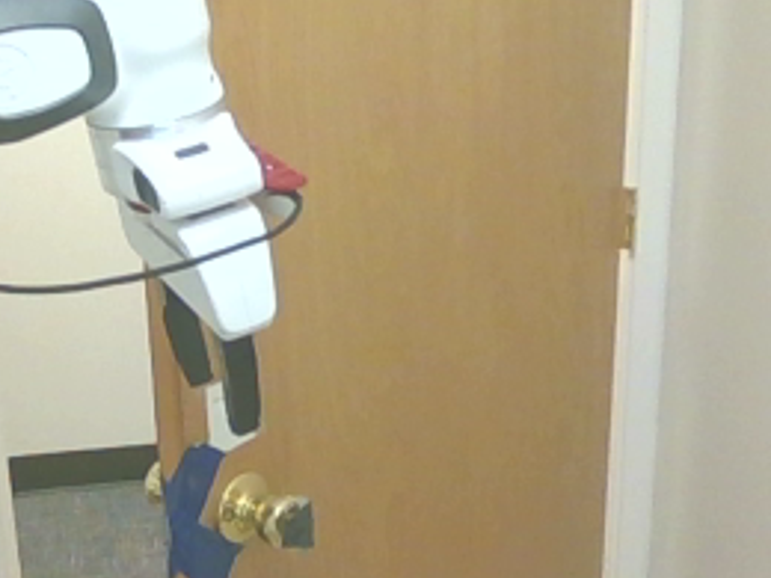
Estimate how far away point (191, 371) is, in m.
0.847
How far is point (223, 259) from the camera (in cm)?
67.4
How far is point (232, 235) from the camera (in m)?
0.675
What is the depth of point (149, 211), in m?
0.726
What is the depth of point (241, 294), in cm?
68.4
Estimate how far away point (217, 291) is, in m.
0.677
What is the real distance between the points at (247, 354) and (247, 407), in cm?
4.3
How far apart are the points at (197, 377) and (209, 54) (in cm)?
25.6
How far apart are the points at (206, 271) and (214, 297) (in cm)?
1.7
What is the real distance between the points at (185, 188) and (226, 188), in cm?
2.4
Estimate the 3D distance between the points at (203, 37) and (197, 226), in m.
0.114
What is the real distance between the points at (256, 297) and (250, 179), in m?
0.070
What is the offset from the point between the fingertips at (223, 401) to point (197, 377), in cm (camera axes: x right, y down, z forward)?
-2.3, -1.5, 2.9
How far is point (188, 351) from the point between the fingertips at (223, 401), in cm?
4.8
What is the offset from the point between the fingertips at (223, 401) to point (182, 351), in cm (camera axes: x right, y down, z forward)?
-3.2, -3.5, 1.6
